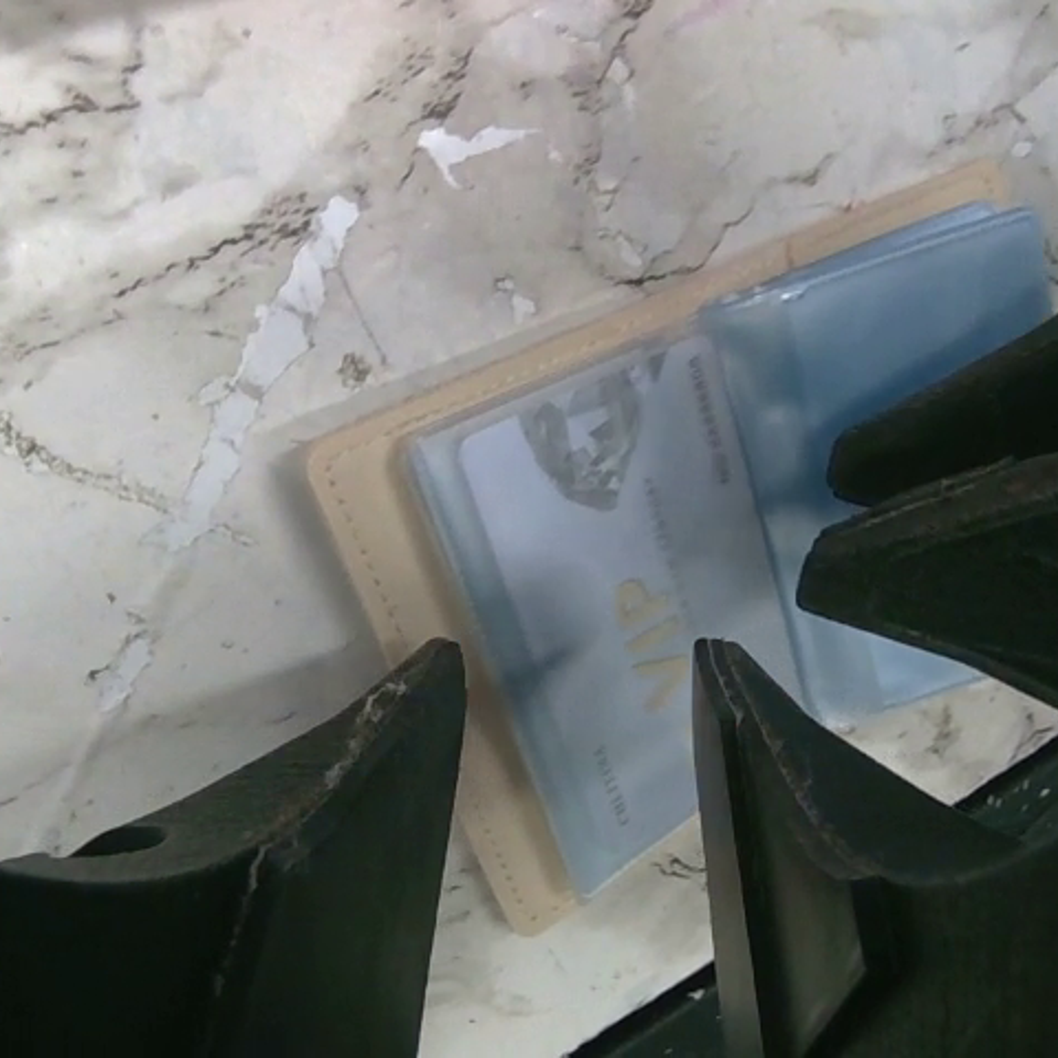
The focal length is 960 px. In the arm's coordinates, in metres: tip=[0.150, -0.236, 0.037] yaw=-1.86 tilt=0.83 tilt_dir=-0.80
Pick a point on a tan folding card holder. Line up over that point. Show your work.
Tan folding card holder: at (362, 490)
Going straight down, the gripper lands at: (531, 630)
Offset right in the picture: about -0.026 m
Offset up in the picture: about 0.026 m
Picture right, in the arm's axes = (cos(yaw), sin(yaw)) = (cos(-1.86), sin(-1.86)) = (-0.285, -0.958)
Picture up, in the arm's axes = (-sin(yaw), cos(yaw)) = (0.958, -0.285)
Move = offset right * picture right + offset up * picture up = -0.026 * (-0.285, -0.958) + 0.026 * (0.958, -0.285) = (0.032, 0.017) m
Target = tip + move = (0.150, -0.236) + (0.032, 0.017) = (0.182, -0.219) m
Length of the move = sqrt(0.032^2 + 0.017^2) = 0.036 m
Lined up to begin with (within 0.02 m)? 0.036 >= 0.02, so no
